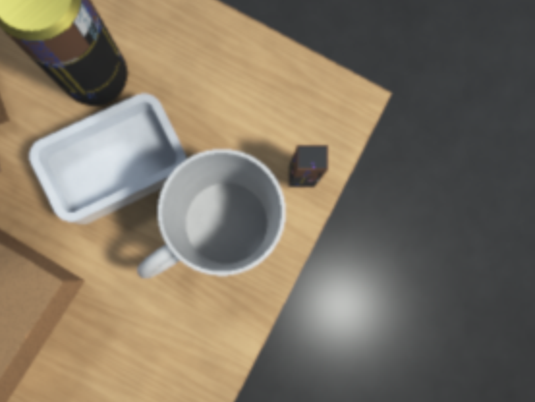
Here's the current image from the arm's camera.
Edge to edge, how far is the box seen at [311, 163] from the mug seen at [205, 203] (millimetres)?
Roughly 16mm
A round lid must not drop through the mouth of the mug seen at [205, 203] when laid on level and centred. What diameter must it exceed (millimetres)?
Roughly 77mm
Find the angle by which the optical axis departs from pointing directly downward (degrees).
Roughly 8°
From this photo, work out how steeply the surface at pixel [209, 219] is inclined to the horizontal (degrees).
Roughly 0°
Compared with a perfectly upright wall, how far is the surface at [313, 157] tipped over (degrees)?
Roughly 89°
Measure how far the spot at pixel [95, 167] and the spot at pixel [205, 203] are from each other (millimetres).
Roughly 89mm
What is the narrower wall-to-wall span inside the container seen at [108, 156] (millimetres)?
Roughly 53mm
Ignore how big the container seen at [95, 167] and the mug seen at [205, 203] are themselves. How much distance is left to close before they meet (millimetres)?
Roughly 14mm
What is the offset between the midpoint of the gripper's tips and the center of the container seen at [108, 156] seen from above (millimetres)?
Roughly 157mm
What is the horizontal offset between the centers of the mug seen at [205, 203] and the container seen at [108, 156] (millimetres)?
Roughly 98mm
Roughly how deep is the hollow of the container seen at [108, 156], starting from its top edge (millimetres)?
Roughly 22mm
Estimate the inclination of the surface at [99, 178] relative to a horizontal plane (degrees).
Roughly 0°
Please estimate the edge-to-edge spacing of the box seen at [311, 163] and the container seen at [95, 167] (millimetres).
Roughly 79mm
